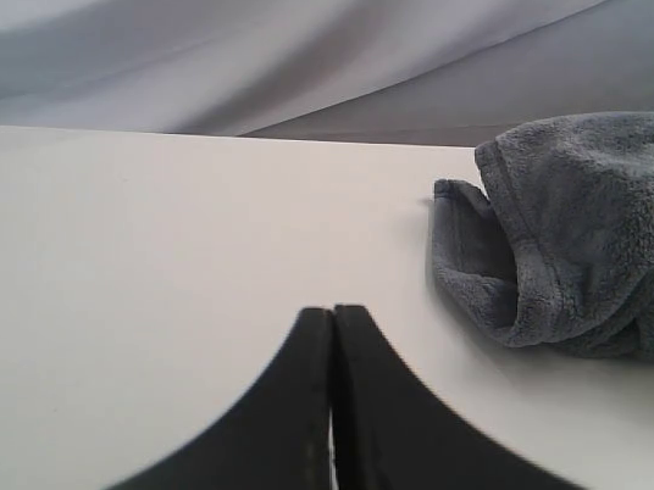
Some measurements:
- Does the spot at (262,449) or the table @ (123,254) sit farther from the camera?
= table @ (123,254)
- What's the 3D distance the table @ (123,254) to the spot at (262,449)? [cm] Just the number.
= 43.2
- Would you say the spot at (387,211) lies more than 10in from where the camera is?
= Yes
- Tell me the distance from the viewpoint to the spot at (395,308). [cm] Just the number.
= 40.8
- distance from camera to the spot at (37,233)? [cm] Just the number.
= 50.0
